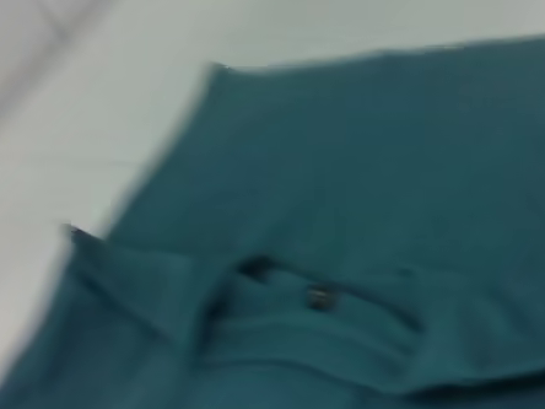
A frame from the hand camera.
In this image, the depth of the spot at pixel (492,129) is roughly 465 mm.
In this image, the depth of the spot at pixel (344,30) is roughly 649 mm.
In this image, the depth of the spot at pixel (158,55) is roughly 802 mm.
In this image, the depth of the spot at pixel (55,96) is roughly 859 mm.
